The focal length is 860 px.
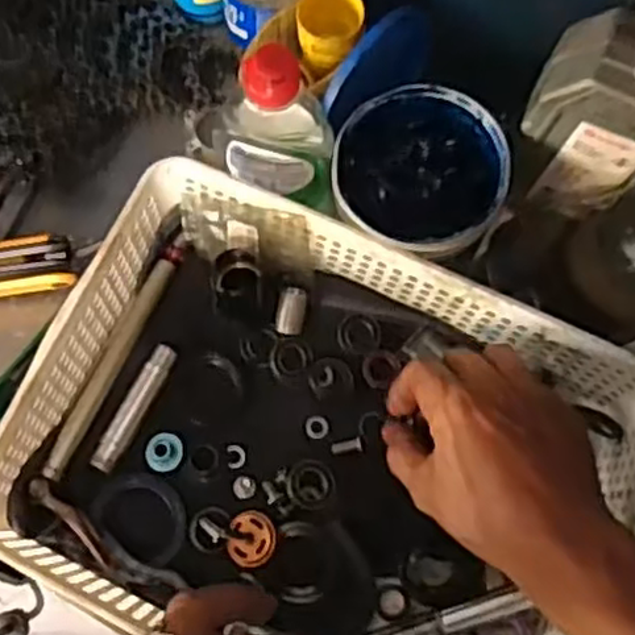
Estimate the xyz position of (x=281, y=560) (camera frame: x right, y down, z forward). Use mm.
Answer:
(-22, 144, 514)

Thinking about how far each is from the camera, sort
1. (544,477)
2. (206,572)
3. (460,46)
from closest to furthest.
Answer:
1. (544,477)
2. (206,572)
3. (460,46)

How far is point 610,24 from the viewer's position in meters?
0.458

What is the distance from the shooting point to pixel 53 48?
571mm

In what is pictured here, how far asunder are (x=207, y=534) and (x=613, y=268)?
0.898ft

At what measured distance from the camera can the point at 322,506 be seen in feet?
1.723

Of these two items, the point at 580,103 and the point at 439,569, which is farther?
the point at 439,569

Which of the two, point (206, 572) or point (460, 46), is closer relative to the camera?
point (206, 572)

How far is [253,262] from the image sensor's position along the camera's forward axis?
0.525 m

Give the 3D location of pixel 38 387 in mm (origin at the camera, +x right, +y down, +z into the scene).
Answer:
(-157, 40, 473)

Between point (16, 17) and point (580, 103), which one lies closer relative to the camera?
point (580, 103)

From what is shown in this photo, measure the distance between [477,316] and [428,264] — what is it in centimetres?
5.0

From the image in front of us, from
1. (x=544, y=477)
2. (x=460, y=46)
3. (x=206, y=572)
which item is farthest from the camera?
(x=460, y=46)

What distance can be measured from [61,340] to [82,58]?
215 millimetres

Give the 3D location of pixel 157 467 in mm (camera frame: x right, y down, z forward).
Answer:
(-98, 91, 518)

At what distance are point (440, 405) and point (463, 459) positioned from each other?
30 millimetres

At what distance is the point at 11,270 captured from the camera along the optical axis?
1.785 feet

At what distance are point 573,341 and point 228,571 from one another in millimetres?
240

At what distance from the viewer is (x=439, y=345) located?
54.2cm

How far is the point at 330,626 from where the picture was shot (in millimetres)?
507

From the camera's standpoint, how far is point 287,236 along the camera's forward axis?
20.57 inches

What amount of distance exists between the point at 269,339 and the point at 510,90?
0.221m

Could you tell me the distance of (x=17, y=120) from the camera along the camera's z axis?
1.843 feet
